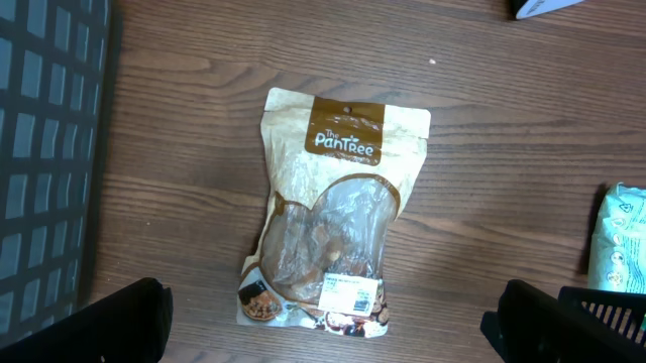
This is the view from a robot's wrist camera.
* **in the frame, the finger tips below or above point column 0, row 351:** above
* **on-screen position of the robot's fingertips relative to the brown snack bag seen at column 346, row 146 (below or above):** below
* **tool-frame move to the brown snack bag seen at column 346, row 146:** 0.7 inches to the right, 1.1 inches down, 8.3 inches forward
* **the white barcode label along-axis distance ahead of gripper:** 5.9 inches
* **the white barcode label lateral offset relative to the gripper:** 0.8 inches to the right
